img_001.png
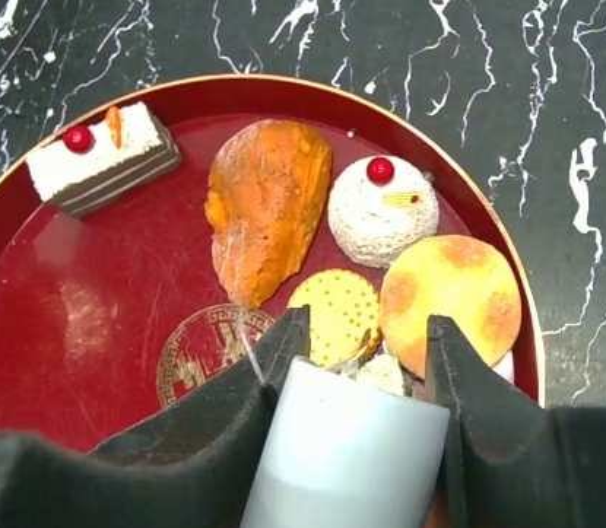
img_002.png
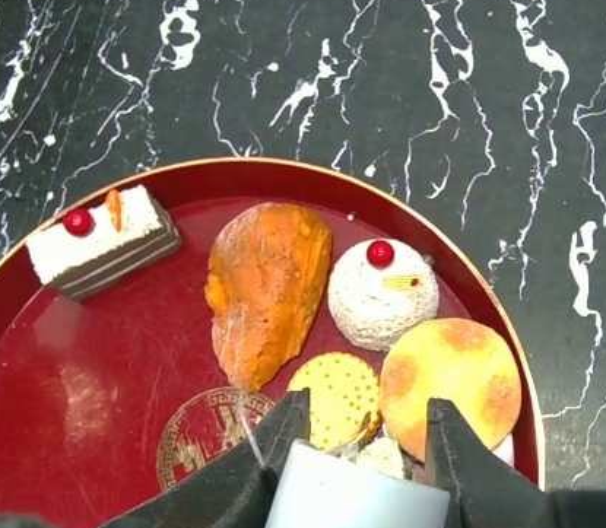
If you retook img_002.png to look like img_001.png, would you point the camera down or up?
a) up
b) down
b) down
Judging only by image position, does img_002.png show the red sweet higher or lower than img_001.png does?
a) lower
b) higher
a) lower
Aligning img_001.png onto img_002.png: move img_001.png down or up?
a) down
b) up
a) down
